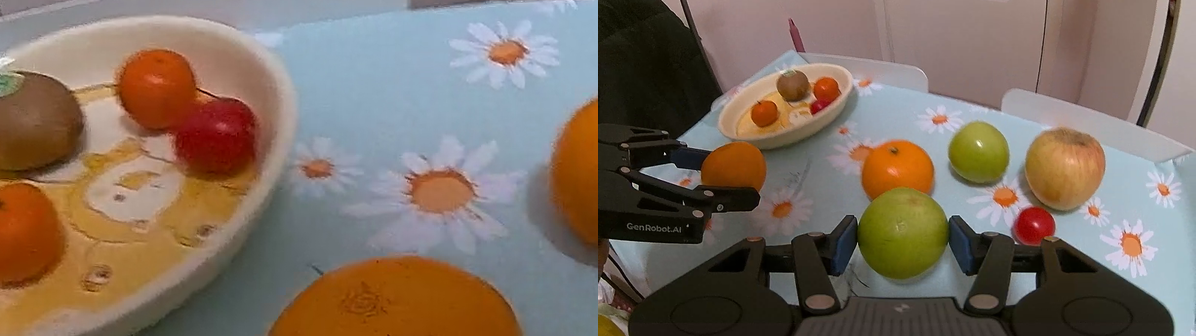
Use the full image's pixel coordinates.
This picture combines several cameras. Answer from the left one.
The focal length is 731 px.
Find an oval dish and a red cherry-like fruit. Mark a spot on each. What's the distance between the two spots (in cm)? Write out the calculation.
Oval dish: at (268, 86), depth ≈ 29.0 cm
Red cherry-like fruit: at (215, 136), depth ≈ 27.6 cm
Offset across the image ≈ 2.8 cm
Depth offset = 29.0 - 27.6 = 1.4 cm
Total distance = sqrt(offset across the image^2 + depth offset^2) = sqrt(2.8^2 + 1.4^2) = 3.1 cm
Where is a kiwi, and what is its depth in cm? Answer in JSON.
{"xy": [21, 120], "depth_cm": 28.1}
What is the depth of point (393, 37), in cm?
36.6
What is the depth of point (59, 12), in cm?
34.7
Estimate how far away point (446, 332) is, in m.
0.131
